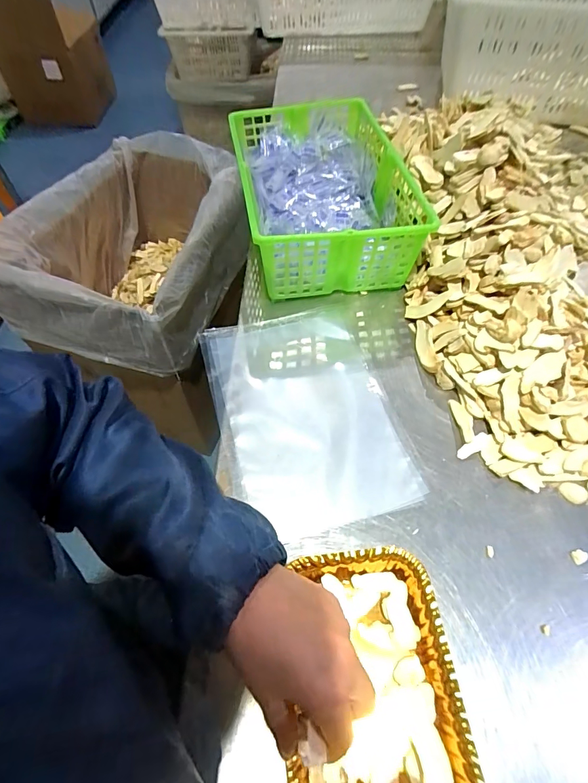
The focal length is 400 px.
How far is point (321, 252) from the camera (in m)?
0.529
